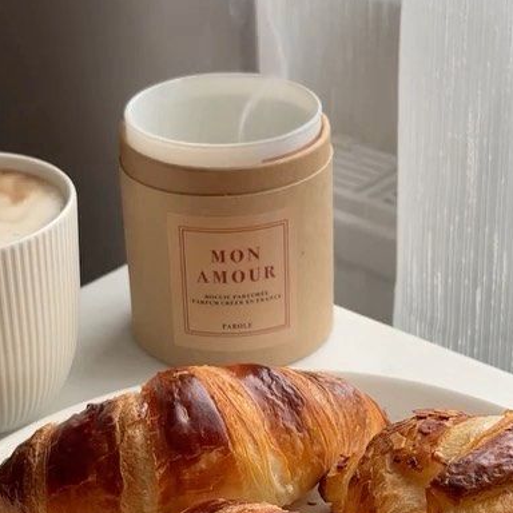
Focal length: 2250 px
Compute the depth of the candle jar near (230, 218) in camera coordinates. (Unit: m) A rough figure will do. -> The candle jar near (230, 218) sits about 0.81m away.
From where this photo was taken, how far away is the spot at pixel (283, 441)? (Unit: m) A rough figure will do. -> It's roughly 0.74m from the lens.
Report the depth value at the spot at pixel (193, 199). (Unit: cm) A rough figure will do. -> I'd say 81cm.
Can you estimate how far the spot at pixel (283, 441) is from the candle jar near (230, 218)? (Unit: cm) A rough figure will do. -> About 10cm apart.
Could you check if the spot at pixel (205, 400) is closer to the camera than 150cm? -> yes
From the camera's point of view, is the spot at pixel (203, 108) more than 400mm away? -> yes
